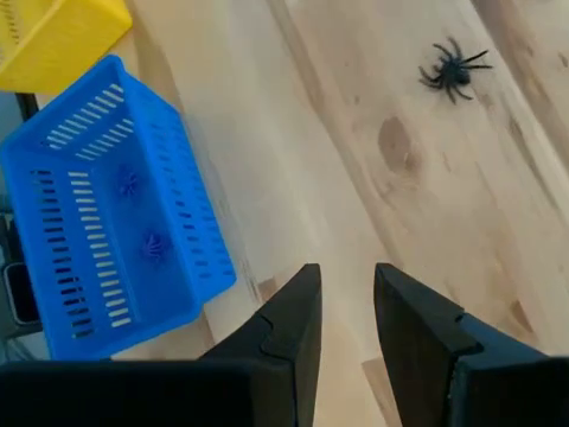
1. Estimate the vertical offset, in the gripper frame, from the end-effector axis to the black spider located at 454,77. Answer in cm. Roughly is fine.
Up: 5 cm.
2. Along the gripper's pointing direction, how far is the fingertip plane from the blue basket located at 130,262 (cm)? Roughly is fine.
15 cm.
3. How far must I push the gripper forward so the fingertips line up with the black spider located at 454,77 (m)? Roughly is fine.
0.12 m.
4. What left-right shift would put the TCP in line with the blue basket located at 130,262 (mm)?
Left: 144 mm.
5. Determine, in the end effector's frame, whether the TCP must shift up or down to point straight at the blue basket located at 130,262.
Down.
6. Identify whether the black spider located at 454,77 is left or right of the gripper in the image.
Right.
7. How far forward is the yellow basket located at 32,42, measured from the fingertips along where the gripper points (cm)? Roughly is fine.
17 cm.
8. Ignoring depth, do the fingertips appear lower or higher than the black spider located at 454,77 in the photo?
Lower.
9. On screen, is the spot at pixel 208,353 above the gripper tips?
No.
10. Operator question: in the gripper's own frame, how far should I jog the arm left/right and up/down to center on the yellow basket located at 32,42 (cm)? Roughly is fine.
Left: 19 cm / up: 7 cm.
